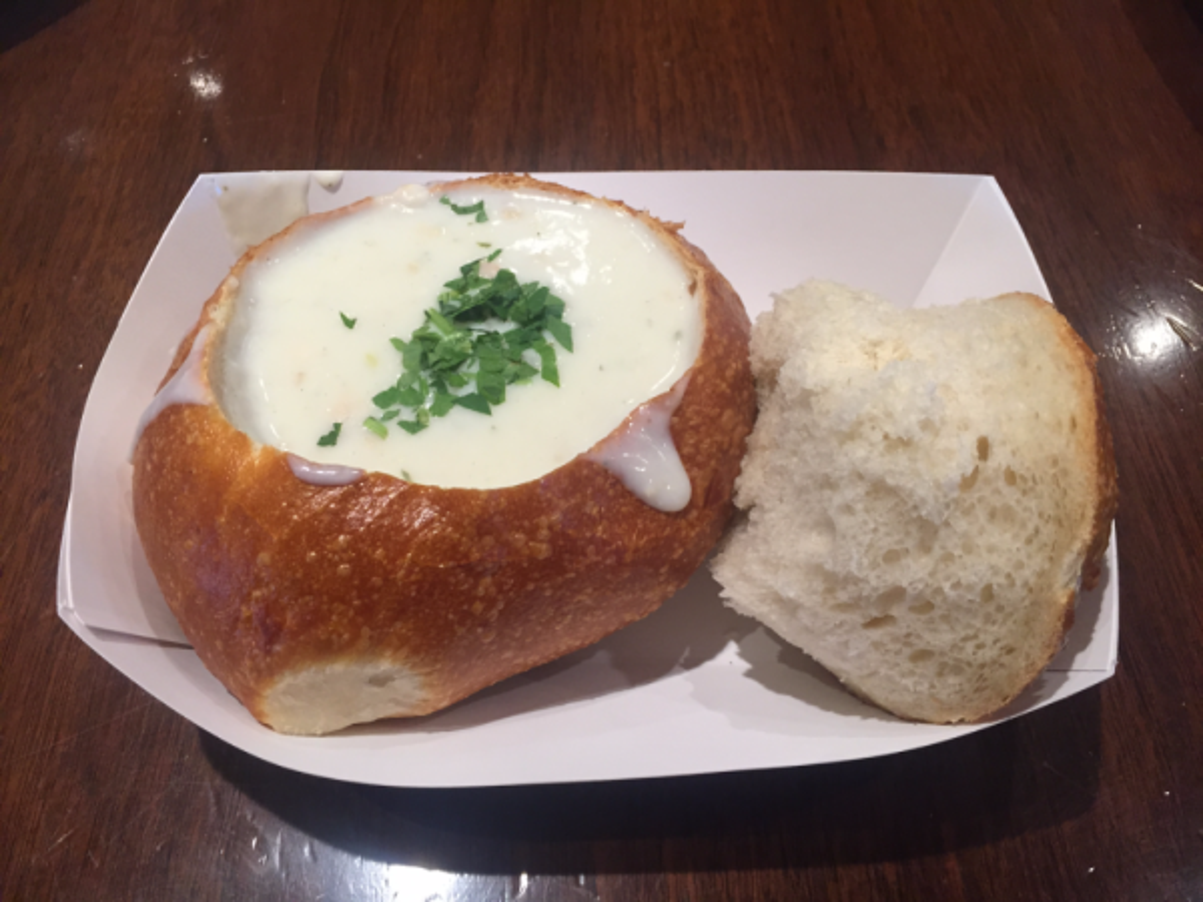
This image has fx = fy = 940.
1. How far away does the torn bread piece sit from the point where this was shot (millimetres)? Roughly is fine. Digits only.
198
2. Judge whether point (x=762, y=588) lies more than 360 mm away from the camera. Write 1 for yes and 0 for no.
0
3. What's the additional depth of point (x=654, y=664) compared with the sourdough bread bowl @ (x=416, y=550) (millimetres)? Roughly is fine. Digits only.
46
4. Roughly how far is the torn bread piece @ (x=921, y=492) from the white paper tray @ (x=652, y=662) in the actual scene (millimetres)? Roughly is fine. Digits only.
82
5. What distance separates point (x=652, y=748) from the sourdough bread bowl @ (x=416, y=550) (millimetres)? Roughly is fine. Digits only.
75
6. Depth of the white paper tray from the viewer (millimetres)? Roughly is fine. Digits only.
239
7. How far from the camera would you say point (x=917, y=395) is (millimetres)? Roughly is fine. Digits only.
202
